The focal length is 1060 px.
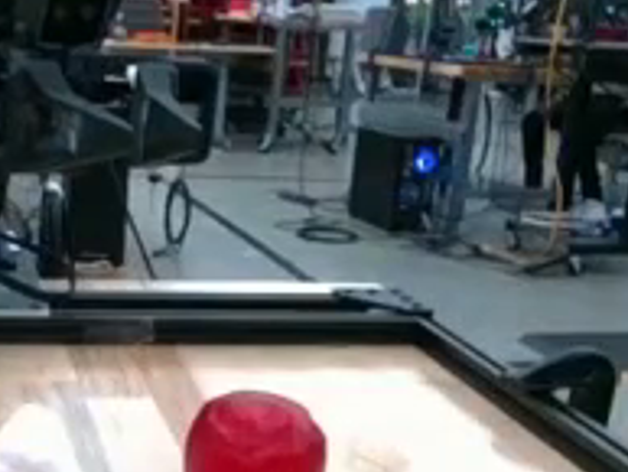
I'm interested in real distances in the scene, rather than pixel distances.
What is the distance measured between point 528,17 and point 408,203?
1.034 m

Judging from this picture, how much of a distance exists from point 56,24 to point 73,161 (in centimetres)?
8.8

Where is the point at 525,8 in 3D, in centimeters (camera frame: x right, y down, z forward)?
(93.9, -105.4, 554.1)

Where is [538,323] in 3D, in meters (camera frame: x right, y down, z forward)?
(0.810, 0.346, 4.291)

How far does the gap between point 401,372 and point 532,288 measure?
413.1cm

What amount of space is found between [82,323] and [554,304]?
4.014 metres

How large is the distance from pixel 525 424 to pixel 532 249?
4718 millimetres

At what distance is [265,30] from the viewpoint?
5684mm

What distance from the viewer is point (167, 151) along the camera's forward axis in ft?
1.908

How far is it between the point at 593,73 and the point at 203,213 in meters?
1.833

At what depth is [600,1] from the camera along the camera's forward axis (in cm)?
530.6

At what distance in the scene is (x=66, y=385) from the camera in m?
0.695

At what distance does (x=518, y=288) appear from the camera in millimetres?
4827

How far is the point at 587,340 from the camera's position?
417.1cm

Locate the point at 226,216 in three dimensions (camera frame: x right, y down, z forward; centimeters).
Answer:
(-42.1, -8.6, 496.5)

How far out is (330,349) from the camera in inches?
33.09

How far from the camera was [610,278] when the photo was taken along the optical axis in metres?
5.193

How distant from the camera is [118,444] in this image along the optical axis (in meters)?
0.611
